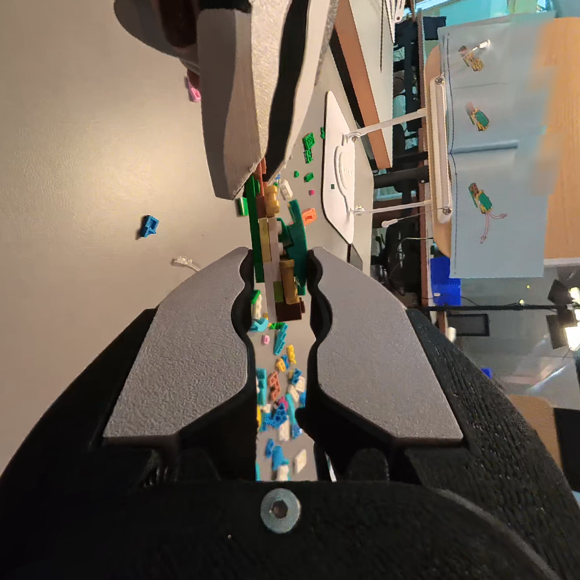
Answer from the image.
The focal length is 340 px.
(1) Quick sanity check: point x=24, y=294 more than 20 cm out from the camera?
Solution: No
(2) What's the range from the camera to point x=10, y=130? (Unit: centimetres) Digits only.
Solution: 14.4
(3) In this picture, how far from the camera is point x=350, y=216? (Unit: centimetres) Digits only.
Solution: 63.3
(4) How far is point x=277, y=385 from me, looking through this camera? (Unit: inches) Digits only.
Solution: 13.9
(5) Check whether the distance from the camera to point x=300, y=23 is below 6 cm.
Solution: No
